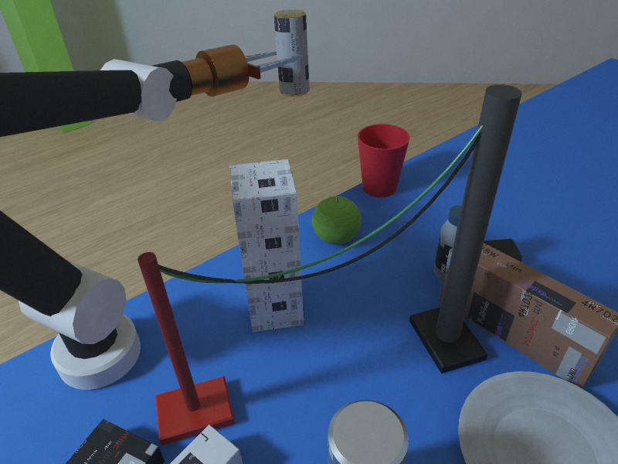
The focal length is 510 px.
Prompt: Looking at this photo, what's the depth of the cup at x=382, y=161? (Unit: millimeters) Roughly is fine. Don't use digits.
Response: Eight hundred twelve millimetres.

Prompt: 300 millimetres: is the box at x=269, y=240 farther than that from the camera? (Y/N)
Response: Y.

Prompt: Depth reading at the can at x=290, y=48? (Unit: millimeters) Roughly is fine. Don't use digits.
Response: Eight hundred thirty-four millimetres.

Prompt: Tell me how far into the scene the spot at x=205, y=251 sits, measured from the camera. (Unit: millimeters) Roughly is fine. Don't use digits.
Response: One thousand seven hundred eighty-three millimetres.

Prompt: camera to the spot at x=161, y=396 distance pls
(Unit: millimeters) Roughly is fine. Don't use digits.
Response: Five hundred sixty-seven millimetres.

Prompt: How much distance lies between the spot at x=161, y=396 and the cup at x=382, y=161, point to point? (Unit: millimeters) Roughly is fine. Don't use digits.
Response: Four hundred seventy-eight millimetres.

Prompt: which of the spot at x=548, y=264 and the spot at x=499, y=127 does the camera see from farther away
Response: The spot at x=548, y=264.

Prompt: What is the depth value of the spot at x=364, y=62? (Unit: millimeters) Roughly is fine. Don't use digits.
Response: Two thousand seven hundred seventy-two millimetres.

